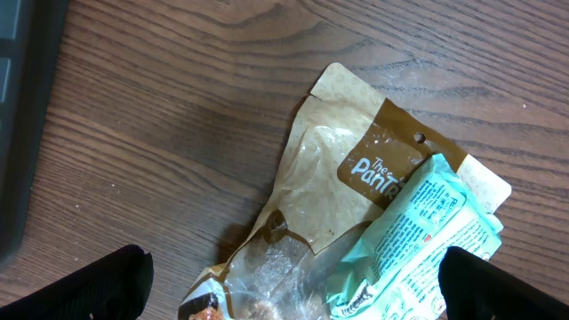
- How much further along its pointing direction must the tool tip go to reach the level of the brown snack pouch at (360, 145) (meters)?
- Approximately 0.098 m
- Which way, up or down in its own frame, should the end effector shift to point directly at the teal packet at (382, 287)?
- Down
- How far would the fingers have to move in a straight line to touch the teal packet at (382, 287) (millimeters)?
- Approximately 106 mm
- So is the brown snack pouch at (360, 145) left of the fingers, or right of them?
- Right
